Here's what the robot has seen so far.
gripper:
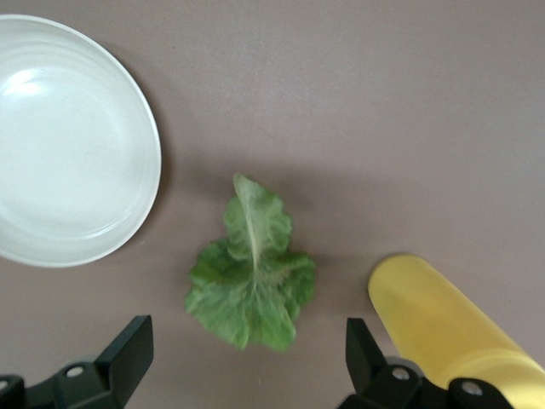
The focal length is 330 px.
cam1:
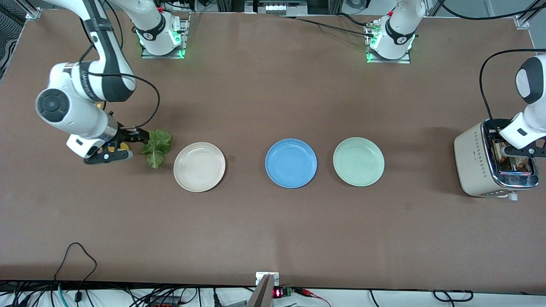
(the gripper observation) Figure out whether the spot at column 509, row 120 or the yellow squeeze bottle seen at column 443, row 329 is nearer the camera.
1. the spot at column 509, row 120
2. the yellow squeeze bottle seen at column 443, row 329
2.
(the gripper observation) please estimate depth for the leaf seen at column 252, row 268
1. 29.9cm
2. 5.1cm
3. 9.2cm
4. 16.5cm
1.
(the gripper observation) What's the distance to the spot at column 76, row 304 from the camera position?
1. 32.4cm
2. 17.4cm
1.
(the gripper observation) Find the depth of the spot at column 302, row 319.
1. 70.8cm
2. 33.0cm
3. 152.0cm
2.
